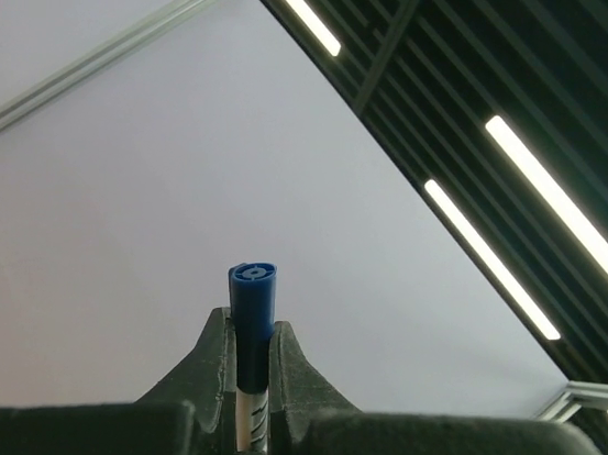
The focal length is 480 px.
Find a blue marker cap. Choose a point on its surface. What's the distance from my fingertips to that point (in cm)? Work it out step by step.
Where the fingertips would meet: pixel (254, 328), depth ≈ 14.9 cm
Blue marker cap: pixel (253, 277), depth ≈ 12.0 cm
Ahead = object depth - fingertip depth = 12.0 - 14.9 = -2.9 cm
Right of the fingertips ≈ 0.0 cm
Down from the fingertips ≈ -1.6 cm
Straight-line distance = √(ahead² + right² + down²) = √((-2.9)² + 0.0² + (-1.6)²) = 3.3 cm
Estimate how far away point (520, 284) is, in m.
2.756
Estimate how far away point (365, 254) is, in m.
0.868
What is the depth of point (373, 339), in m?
0.842
